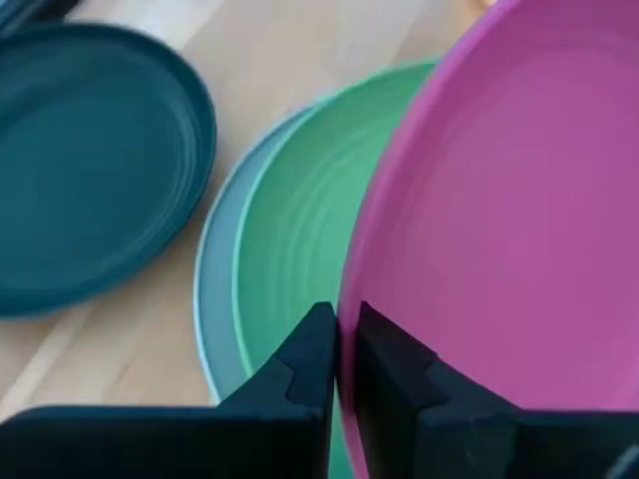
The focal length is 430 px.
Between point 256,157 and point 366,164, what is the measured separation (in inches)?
2.74

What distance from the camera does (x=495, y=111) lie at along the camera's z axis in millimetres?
115

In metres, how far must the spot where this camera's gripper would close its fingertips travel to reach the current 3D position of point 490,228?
0.052

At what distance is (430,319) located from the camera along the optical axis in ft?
0.403

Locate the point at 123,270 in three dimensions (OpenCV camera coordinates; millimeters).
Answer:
(-108, 17, 231)

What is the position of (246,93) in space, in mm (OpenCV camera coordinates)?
(-51, -101, 299)

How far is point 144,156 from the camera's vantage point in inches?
10.76

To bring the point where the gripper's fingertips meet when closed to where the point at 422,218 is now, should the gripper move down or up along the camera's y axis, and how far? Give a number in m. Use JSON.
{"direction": "up", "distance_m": 0.026}

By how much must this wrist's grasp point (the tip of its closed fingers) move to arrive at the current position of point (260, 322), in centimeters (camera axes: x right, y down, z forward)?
(-3.5, 2.3, 11.2)

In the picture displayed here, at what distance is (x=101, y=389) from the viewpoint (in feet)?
0.708

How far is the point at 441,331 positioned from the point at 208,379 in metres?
0.136

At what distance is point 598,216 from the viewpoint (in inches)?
5.48

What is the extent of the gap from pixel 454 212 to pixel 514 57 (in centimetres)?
4.1

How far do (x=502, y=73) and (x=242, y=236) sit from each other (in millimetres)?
158

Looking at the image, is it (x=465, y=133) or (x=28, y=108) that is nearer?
(x=465, y=133)

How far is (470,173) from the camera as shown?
0.386ft

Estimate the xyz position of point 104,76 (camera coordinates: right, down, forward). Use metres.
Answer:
(-0.148, -0.112, 0.288)

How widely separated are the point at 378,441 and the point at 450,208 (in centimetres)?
6.5

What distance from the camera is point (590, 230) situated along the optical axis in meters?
0.139

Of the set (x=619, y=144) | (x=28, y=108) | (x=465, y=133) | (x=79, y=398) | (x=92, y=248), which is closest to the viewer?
(x=465, y=133)

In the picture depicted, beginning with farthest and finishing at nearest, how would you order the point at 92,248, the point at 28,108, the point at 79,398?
the point at 28,108, the point at 92,248, the point at 79,398

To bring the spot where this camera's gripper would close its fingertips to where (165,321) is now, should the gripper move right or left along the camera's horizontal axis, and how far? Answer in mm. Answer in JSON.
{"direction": "left", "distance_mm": 89}

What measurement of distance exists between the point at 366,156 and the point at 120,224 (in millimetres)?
154

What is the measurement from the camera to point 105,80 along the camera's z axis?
0.288 meters

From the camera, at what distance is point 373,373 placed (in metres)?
0.079

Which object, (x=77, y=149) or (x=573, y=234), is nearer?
(x=573, y=234)

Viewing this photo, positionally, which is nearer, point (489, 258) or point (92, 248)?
point (489, 258)
